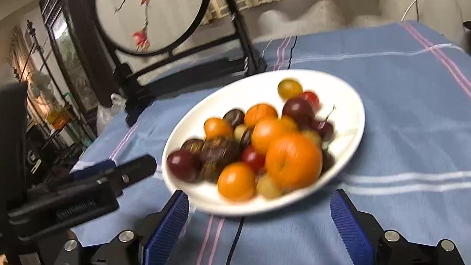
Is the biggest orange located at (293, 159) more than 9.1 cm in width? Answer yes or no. No
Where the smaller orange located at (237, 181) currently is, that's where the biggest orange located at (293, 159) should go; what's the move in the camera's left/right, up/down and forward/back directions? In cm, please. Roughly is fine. Left 4 cm, down 2 cm and forward 4 cm
